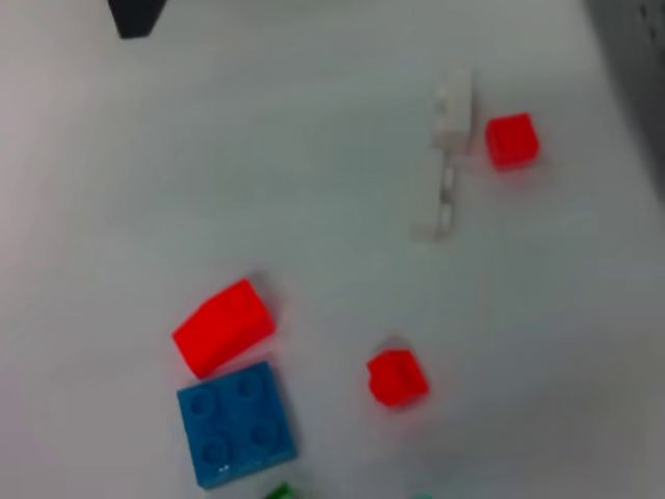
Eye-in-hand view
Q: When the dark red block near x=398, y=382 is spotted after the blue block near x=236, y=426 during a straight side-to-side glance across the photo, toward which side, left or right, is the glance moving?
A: Right.
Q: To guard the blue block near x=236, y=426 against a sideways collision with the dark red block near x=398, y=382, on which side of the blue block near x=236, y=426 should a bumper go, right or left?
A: Right.
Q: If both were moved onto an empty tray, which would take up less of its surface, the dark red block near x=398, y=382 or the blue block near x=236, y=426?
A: The dark red block.
